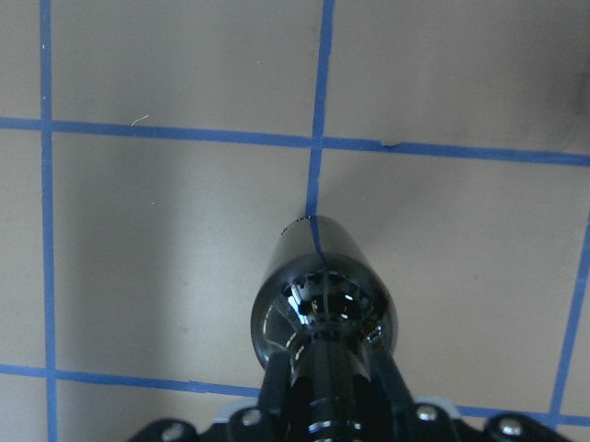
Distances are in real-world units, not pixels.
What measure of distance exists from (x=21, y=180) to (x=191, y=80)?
7.20 inches

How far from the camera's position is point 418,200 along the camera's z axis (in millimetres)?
373

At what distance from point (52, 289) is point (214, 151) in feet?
0.68

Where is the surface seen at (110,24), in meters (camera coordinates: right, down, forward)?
(-0.162, -0.165, 0.361)

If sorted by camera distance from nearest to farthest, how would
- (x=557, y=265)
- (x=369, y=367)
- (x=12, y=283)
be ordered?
1. (x=369, y=367)
2. (x=557, y=265)
3. (x=12, y=283)

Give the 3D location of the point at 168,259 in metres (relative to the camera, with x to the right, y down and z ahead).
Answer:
(-0.122, 0.038, 0.393)

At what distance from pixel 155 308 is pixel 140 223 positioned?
8.3 centimetres

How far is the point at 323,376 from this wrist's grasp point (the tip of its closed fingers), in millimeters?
28

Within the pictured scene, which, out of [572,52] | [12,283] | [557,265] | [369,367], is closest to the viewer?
[369,367]

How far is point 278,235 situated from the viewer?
0.38 metres

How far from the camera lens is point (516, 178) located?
36.5 centimetres

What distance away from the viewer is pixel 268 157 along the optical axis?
0.37m

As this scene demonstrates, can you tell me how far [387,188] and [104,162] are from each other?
25.3cm

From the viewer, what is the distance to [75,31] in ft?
1.19

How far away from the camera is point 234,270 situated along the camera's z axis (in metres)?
0.39

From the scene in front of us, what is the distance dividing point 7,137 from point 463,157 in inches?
15.92

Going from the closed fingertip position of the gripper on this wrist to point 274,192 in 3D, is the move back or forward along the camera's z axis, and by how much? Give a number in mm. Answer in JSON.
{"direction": "forward", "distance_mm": 218}

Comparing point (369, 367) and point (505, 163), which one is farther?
point (505, 163)

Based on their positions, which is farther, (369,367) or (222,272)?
(222,272)

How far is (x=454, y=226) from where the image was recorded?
375mm

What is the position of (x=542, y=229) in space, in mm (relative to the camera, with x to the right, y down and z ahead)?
(211, 10, 371)

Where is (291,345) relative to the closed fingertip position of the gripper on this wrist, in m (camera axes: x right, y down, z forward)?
(-0.014, -0.007, 0.018)

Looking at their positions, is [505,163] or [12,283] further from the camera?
[12,283]

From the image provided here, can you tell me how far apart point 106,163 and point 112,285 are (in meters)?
0.12

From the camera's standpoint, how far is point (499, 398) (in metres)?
0.40

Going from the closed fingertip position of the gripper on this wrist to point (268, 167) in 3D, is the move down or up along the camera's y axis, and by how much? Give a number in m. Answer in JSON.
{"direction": "up", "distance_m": 0.105}

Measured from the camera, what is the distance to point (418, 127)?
1.189 feet
